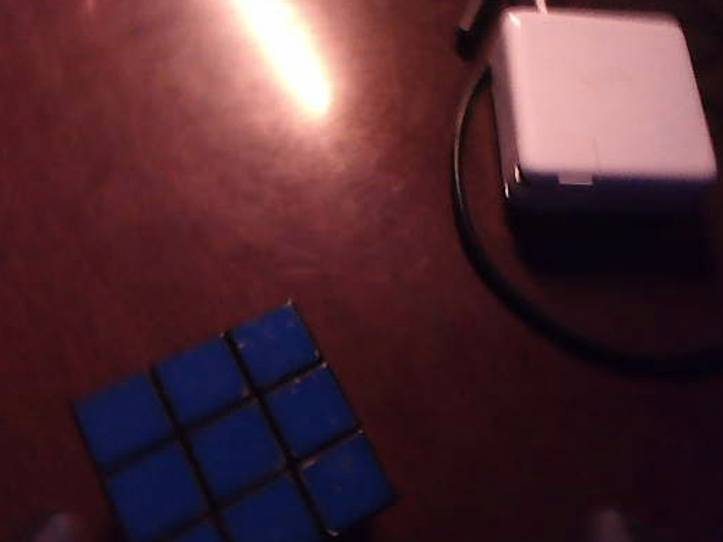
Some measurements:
Relative to the cube located at 235,454, tell me if the white charger located at 603,95 is right or left in the image.
[1] right [2] left
=> 1
gripper goes 4 inches forward, fingertips past the white charger located at 603,95?
[1] Yes [2] No
=> 2
To reach the white charger located at 603,95, which is stationary, would the cube located at 235,454 move closer to the camera or farther from the camera?
[1] farther [2] closer
=> 1
